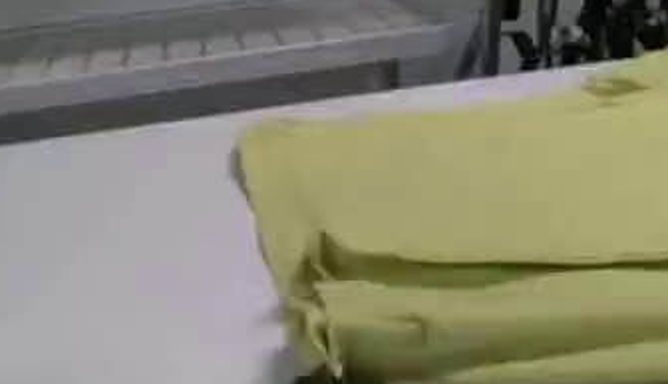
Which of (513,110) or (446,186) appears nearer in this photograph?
(446,186)

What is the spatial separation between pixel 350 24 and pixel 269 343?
0.878m

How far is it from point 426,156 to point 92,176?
0.208m

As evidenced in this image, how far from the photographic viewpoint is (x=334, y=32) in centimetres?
103.7

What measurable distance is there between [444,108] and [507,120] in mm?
54

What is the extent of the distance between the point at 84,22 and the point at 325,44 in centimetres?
51.1

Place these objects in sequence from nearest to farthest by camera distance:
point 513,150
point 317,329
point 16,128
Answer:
1. point 317,329
2. point 513,150
3. point 16,128

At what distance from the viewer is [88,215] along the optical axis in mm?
362

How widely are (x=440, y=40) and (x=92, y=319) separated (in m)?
0.799

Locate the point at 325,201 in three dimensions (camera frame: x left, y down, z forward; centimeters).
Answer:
(0.5, 0.6, 35.0)

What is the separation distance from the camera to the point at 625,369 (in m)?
0.234

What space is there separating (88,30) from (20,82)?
291 millimetres

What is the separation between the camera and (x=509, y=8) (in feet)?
4.044

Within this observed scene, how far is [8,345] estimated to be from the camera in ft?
0.854

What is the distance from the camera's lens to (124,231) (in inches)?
13.50

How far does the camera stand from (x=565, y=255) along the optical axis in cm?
29.3

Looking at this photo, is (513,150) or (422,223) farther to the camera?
(513,150)

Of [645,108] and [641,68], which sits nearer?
[645,108]

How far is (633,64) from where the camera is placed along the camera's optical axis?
539mm

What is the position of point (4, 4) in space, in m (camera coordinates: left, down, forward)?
(0.587, -0.333, 1.150)

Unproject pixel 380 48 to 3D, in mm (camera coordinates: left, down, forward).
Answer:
(-65, -205, 961)

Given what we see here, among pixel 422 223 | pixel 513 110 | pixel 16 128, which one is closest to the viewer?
pixel 422 223

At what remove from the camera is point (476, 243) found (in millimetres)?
306
